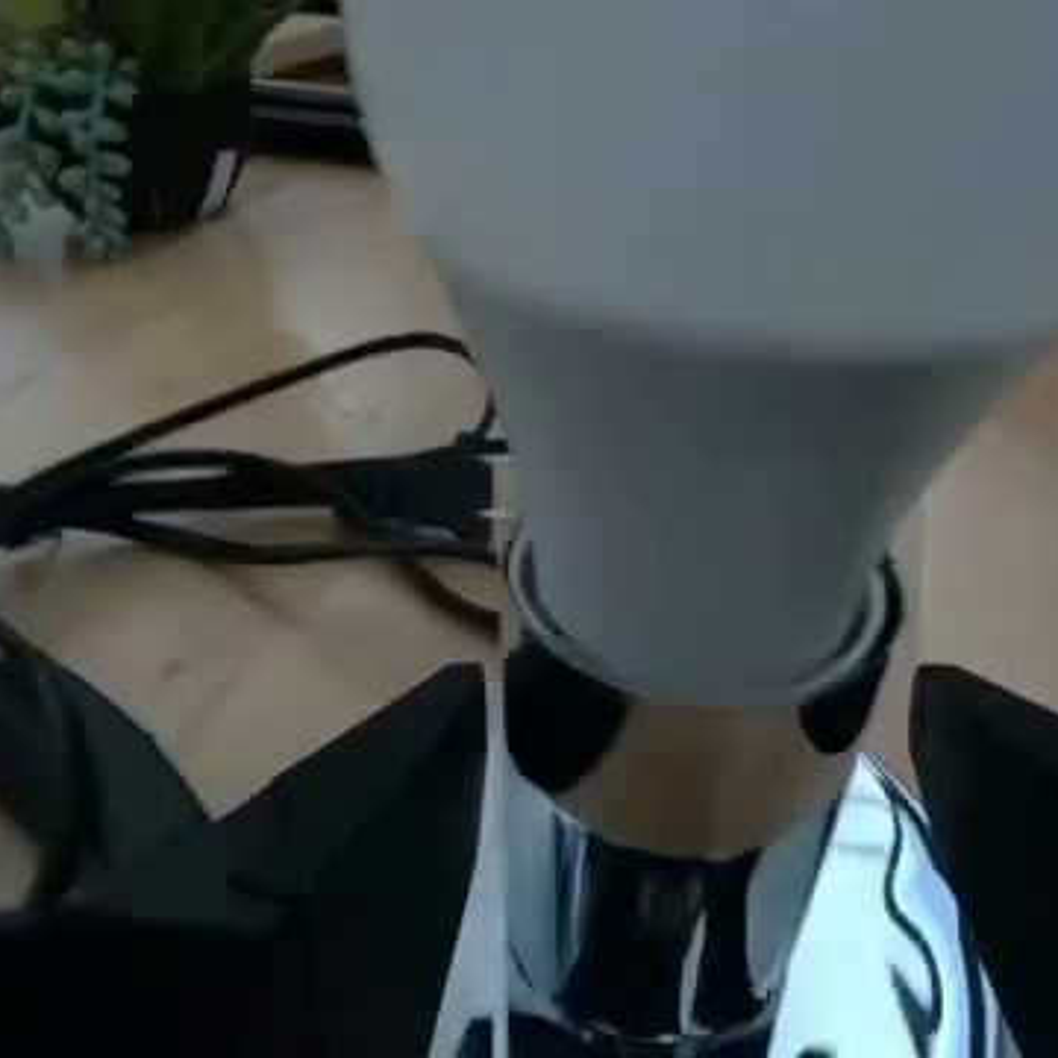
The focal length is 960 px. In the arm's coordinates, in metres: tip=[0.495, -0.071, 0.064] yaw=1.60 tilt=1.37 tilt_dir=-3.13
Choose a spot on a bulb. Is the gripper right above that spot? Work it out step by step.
Bulb: pixel (783, 207)
Spot straight below the gripper: (639, 1004)
Offset right in the picture: about -0.006 m (measured in the arm's xy plane; from this camera angle, the point appears right of the landing spot)
Offset up in the picture: about -0.031 m (measured in the arm's xy plane; from this camera angle, the point appears above the landing spot)
Picture right, in the arm's axes = (cos(yaw), sin(yaw)) = (cos(1.60), sin(1.60)) = (-0.029, 1.000)
Picture up, in the arm's axes = (-sin(yaw), cos(yaw)) = (-1.000, -0.029)
Move = offset right * picture right + offset up * picture up = -0.006 * (-0.029, 1.000) + (-0.031) * (-1.000, -0.029) = (0.031, -0.005) m
Target = tip + move = (0.495, -0.071) + (0.031, -0.005) = (0.526, -0.076) m
Length of the move = sqrt(0.031^2 + (-0.005)^2) = 0.031 m
Lined up (within 0.02 m)? 0.031 >= 0.02, so no
